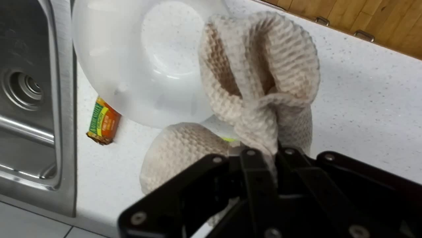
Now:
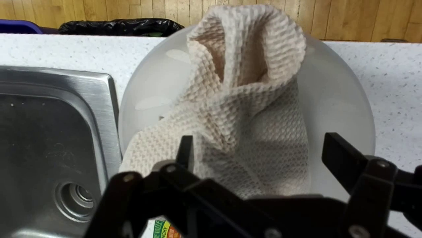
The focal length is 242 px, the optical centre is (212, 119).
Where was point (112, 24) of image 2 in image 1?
out of view
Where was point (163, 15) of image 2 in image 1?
out of view
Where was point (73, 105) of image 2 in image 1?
out of view
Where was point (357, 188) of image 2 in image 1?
on the gripper
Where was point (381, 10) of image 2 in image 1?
out of view
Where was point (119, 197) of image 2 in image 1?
on the gripper
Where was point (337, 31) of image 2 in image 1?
[302, 0]
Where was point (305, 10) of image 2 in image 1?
out of view
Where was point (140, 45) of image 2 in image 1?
out of view
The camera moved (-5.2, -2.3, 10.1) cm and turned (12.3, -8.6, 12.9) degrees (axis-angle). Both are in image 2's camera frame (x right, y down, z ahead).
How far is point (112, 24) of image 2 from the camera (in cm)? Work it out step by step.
In image 1: out of view, so can't triangulate
Depth ≈ 63.6 cm
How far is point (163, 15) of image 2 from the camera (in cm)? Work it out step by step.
In image 1: out of view, so can't triangulate
Depth ≈ 107.5 cm
